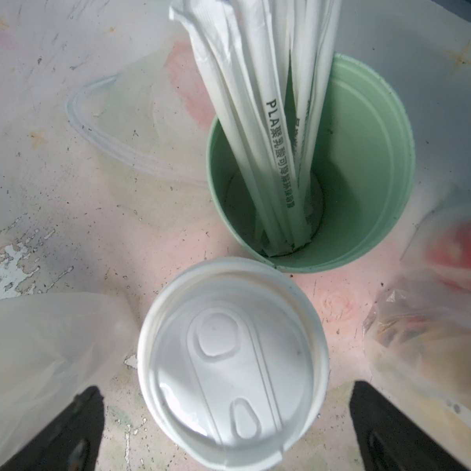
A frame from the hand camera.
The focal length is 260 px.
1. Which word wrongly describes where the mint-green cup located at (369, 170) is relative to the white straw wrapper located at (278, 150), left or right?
left
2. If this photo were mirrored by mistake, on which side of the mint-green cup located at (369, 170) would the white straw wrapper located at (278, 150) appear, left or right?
right
